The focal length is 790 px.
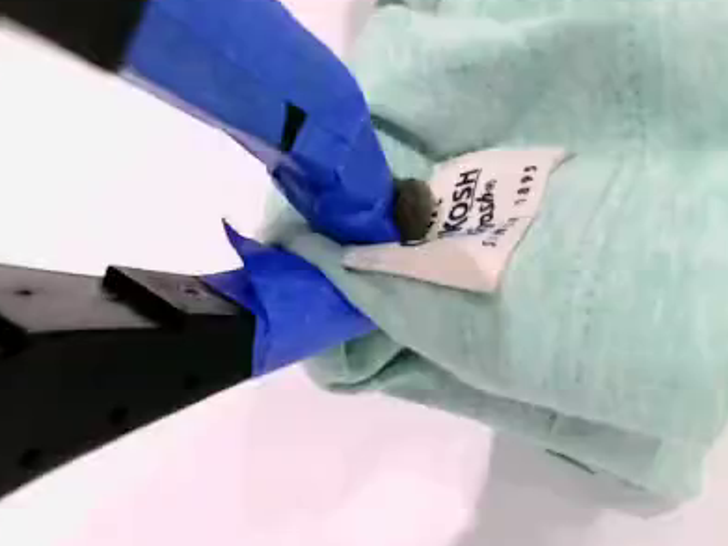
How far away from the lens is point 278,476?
0.646ft

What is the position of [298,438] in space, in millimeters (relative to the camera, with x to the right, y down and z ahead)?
(-16, 45, 196)

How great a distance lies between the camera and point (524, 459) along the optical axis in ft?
0.505

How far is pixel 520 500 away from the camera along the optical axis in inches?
5.99

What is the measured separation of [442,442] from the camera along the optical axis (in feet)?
0.548

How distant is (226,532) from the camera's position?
7.99 inches

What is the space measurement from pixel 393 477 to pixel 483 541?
0.026m

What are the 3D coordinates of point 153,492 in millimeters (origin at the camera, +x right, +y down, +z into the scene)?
(-57, 67, 226)

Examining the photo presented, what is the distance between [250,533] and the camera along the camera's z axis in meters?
0.197

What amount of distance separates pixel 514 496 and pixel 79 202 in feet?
0.689

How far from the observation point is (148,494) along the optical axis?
0.227 metres

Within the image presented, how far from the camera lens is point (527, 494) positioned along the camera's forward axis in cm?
15.1

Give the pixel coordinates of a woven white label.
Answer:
(475, 222)
